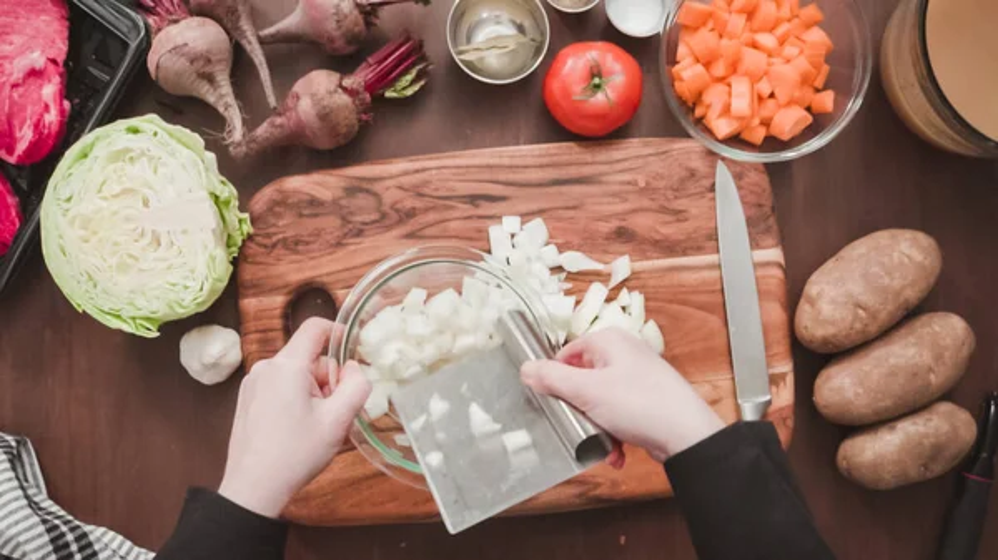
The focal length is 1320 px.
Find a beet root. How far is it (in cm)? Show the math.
Pixel: (338, 102)
Endpoints: (233, 155), (424, 55)
Size in the image = sqrt((424 - 233)^2 + (155 - 55)^2) = 216 px
True size ≈ 17.3 cm
Depth = focal length * true size / size in the image = 1320 * 17.3 / 216 = 105.7 cm
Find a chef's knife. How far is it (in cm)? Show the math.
Pixel: (742, 301)
Endpoints: (719, 162), (755, 417)
Size in the image = sqrt((755 - 719)^2 + (417 - 162)^2) = 258 px
True size ≈ 20.6 cm
Depth = focal length * true size / size in the image = 1320 * 20.6 / 258 = 105.4 cm
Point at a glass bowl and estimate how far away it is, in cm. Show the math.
Pixel: (393, 293)
Endpoints: (360, 451), (451, 248)
Size in the image = sqrt((451 - 360)^2 + (451 - 248)^2) = 222 px
True size ≈ 17.4 cm
Depth = focal length * true size / size in the image = 1320 * 17.4 / 222 = 103.5 cm
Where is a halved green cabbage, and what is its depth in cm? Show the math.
Pixel: (140, 225)
Endpoints: (132, 118), (150, 336)
Size in the image = sqrt((150 - 132)^2 + (336 - 118)^2) = 219 px
True size ≈ 16.9 cm
Depth = focal length * true size / size in the image = 1320 * 16.9 / 219 = 101.9 cm
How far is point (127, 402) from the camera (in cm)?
111.3
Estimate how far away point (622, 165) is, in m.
1.075
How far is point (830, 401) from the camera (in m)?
1.070
